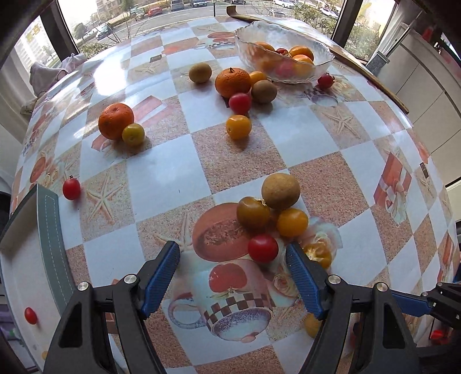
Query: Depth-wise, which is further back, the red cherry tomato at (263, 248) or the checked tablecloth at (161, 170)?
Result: checked tablecloth
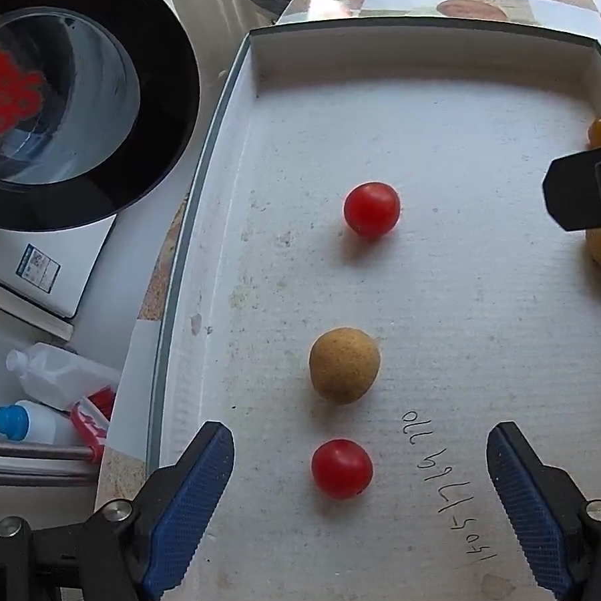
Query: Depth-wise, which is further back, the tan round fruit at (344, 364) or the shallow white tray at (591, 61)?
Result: shallow white tray
